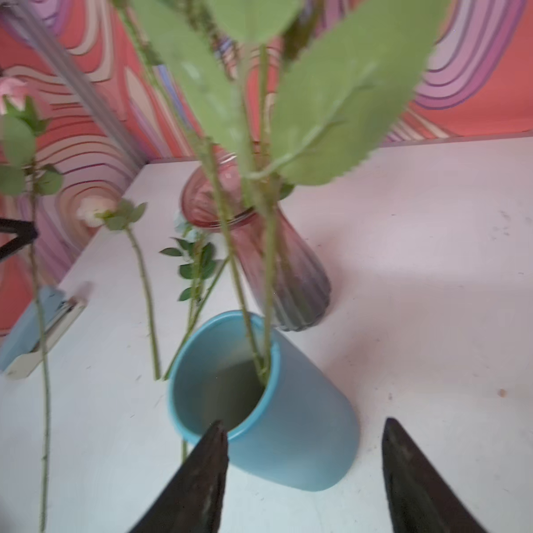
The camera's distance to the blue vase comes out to 18.8 cm.
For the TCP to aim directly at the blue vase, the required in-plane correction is 0.6 cm left and 8.7 cm down.
